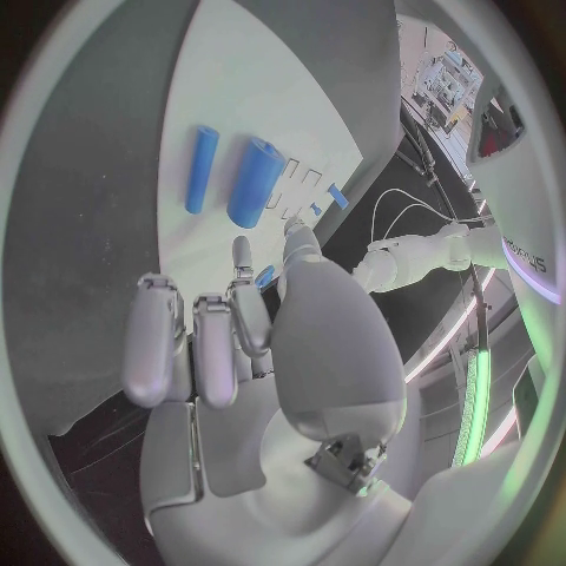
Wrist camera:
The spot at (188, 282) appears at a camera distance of eighteen centimetres.
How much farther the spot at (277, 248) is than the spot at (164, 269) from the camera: twenty centimetres.
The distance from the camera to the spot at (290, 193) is eighteen centimetres.
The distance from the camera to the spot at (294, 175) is sixteen centimetres.
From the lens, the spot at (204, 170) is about eight centimetres away.
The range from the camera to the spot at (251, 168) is eleven centimetres.
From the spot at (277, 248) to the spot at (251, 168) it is twenty-three centimetres.
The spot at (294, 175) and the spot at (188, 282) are seventeen centimetres apart.
